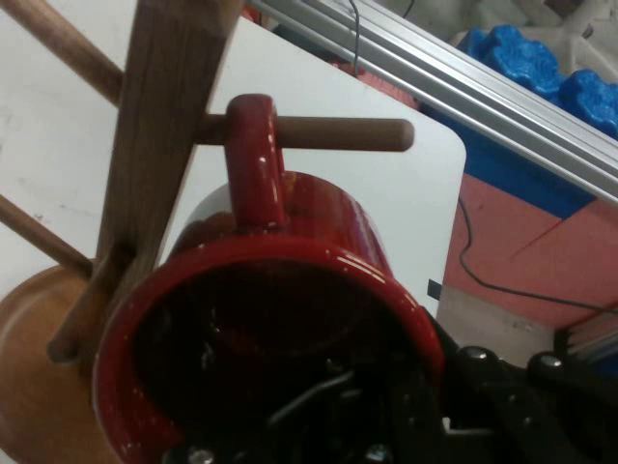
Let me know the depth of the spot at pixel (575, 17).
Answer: Approx. 168.7 cm
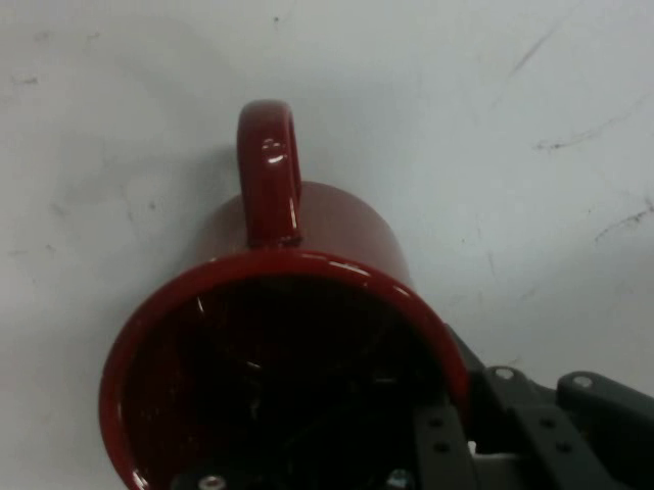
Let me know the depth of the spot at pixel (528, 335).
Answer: Approx. 26.4 cm
